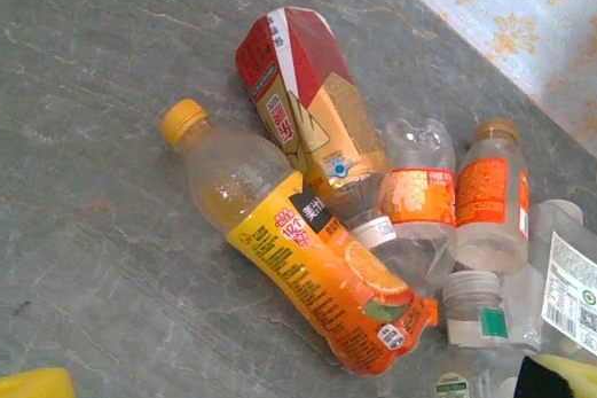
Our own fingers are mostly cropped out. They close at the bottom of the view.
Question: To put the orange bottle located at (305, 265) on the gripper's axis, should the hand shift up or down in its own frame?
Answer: down

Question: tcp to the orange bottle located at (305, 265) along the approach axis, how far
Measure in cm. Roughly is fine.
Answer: 15

